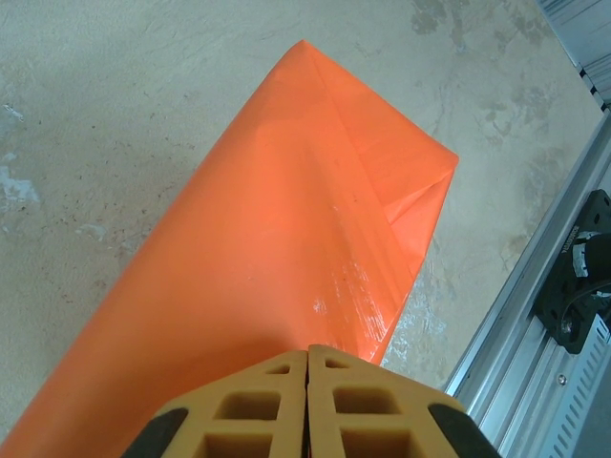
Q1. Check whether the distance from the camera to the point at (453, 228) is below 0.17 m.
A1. no

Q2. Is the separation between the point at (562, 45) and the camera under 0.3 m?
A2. no

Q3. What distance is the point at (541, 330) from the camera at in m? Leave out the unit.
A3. 0.364

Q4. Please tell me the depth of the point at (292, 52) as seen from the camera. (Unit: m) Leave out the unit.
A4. 0.115

